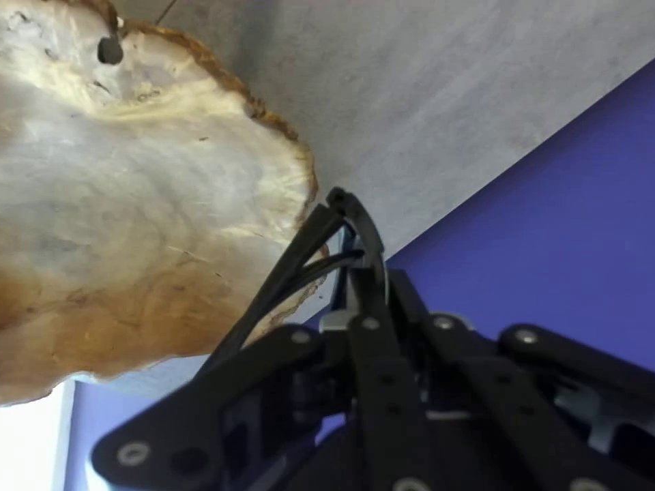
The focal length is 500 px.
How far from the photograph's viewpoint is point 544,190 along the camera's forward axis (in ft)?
1.12

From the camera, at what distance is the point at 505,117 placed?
0.31m

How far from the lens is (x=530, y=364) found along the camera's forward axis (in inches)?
4.60

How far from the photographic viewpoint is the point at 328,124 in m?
0.28

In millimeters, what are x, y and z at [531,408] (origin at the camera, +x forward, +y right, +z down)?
(92, 36, 29)

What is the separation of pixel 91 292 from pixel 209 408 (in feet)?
0.80

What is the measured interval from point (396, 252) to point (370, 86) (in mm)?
153

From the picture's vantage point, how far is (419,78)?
0.28 meters

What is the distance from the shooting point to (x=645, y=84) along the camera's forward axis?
322 mm

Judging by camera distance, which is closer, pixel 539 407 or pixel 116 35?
pixel 539 407

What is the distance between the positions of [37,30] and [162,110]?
53 millimetres

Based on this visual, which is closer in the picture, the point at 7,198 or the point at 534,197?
the point at 7,198

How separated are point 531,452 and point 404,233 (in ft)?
0.96

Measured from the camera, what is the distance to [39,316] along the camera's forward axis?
296 millimetres

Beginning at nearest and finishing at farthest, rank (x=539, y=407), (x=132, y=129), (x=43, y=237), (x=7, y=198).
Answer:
(x=539, y=407) < (x=132, y=129) < (x=7, y=198) < (x=43, y=237)

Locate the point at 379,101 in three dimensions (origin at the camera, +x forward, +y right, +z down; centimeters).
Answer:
(28.0, 2.8, -8.0)

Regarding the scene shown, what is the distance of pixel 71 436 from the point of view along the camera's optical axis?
74.7 centimetres

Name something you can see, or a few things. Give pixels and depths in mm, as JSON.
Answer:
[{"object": "brown bowl", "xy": [54, 211], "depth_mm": 263}, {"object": "black sunglasses", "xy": [283, 273], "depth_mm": 182}]
